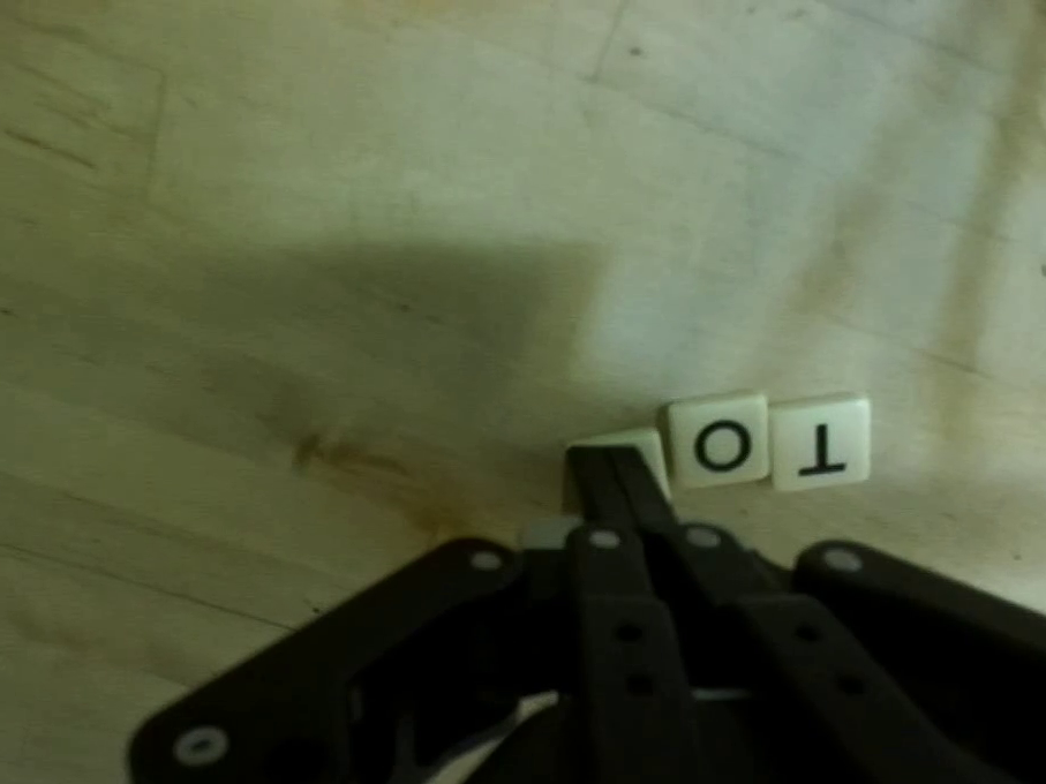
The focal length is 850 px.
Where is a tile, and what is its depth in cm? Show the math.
Position in the image: (821, 424)
Edge pixels: (771, 445), (868, 439)
Size in pixels = √((868 - 771)² + (445 - 439)²) = 97 px
Actual size ≈ 1.9 cm
Depth = focal length × actual size / size in pixels = 850 × 1.9 / 97 = 16.6 cm
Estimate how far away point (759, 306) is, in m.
0.158
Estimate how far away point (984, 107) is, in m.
0.140
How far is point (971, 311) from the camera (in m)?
0.156
